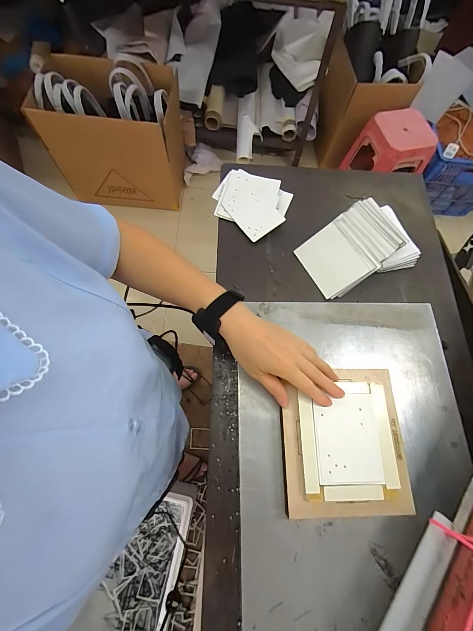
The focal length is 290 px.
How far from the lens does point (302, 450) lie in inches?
14.59

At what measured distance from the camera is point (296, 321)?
0.454m

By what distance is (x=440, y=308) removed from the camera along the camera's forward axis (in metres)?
0.498

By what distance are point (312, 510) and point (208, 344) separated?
1.052 metres

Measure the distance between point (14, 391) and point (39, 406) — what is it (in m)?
0.039

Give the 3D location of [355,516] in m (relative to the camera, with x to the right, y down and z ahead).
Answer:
(0.149, 0.253, 0.361)

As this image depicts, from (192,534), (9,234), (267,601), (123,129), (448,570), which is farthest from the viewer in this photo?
(123,129)

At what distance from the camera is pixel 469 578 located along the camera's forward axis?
10.79 inches

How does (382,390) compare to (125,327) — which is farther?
(382,390)

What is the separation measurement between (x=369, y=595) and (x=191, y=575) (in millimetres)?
1050

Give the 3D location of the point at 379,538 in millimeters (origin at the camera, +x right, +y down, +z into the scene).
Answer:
(180, 280, 360)

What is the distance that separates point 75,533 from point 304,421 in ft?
0.876

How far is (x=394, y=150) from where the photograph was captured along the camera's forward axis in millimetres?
1442

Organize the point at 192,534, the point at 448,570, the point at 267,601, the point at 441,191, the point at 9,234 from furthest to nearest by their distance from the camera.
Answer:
the point at 441,191 → the point at 192,534 → the point at 267,601 → the point at 448,570 → the point at 9,234

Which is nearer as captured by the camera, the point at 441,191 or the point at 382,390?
the point at 382,390

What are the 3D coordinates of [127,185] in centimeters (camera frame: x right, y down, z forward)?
(-59.7, -71.3, 157.3)

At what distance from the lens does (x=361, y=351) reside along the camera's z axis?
1.468 feet

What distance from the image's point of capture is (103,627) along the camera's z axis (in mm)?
954

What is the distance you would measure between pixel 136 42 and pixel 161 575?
237.4 centimetres

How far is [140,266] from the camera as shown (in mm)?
388

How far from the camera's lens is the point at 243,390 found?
41.4cm

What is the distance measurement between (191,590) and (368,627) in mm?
1053

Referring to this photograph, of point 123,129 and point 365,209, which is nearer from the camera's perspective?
point 365,209
